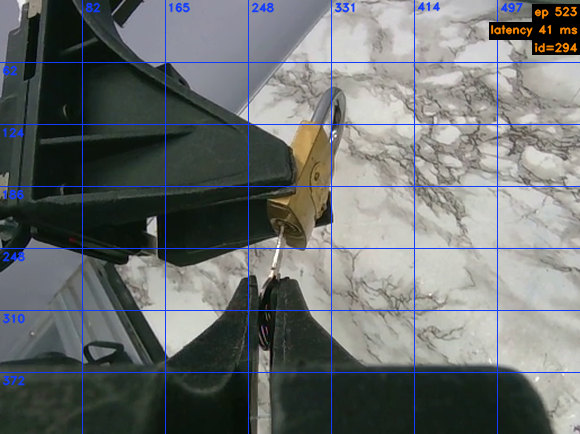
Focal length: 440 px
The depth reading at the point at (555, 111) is 0.376 m.
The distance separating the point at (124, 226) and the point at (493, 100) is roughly 0.367 m.
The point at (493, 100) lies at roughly 0.415 m from the camera.
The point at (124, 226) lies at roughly 0.180 m from the camera.
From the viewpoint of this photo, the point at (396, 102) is 0.477 m away.
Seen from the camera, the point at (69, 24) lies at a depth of 0.161 m.
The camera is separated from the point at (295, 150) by 0.139 m.
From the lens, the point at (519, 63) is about 0.418 m away.
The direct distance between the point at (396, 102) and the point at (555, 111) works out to 0.155 m.
